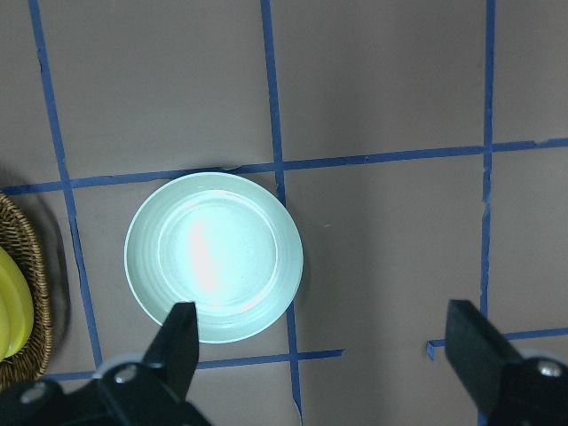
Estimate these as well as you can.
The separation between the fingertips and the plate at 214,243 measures 33.6cm.
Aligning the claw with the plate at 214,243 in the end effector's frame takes 10.7cm left and 6.4cm down.
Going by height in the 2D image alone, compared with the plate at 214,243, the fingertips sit lower.
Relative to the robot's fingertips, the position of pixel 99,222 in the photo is higher.
